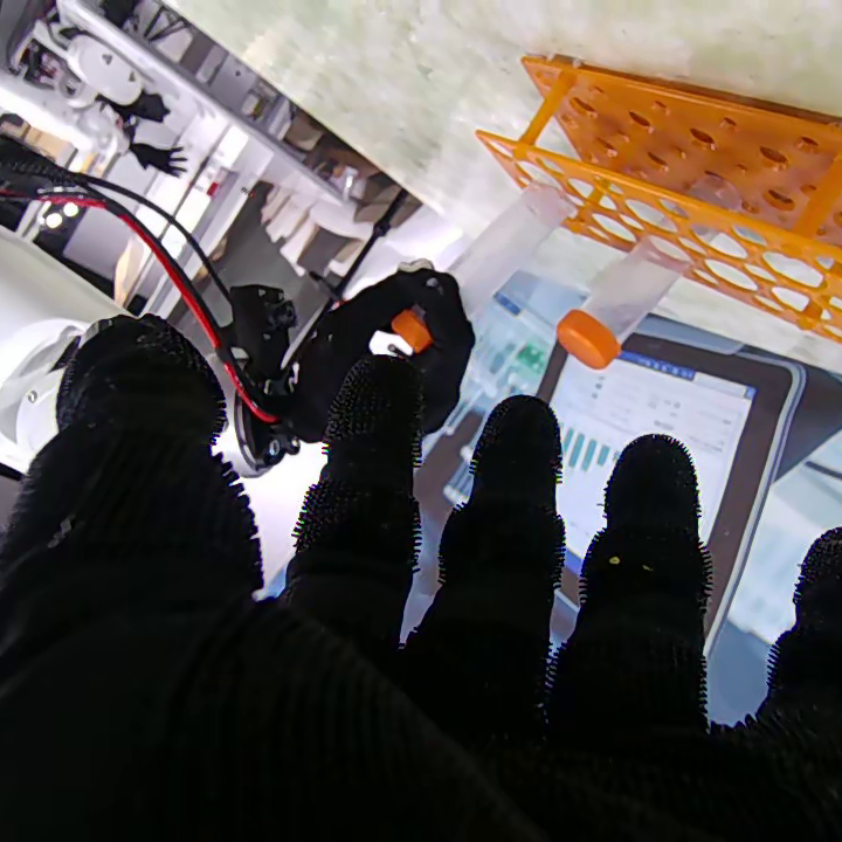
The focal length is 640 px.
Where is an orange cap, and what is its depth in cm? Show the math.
Location: (586, 337)
Edge pixels: (564, 317), (610, 362)
Apparent span = √((610 − 564)² + (362 − 317)²) = 64 px
True span ≈ 3.2 cm
Distance from the camera = focal length × true span ÷ apparent span = 640 × 3.2 ÷ 64 = 32.0 cm
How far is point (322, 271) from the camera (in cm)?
165.3
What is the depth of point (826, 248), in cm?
23.9
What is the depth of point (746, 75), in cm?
26.0
